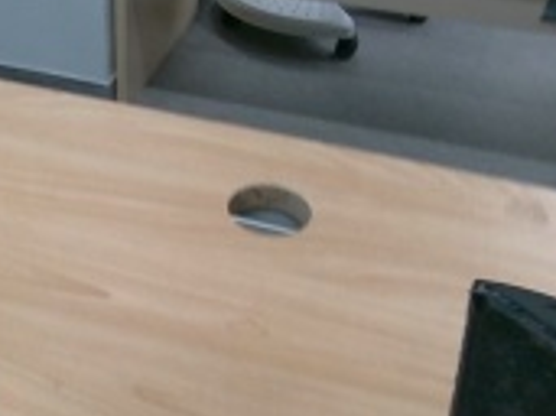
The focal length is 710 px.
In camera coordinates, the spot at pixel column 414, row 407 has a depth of 0.33 m.
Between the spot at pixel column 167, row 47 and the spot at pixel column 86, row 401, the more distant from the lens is the spot at pixel column 167, row 47.
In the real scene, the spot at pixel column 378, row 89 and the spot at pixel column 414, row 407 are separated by 1.65 m, point to point.
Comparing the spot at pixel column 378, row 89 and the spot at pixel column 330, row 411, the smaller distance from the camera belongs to the spot at pixel column 330, row 411.
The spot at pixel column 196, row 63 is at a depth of 1.92 m.
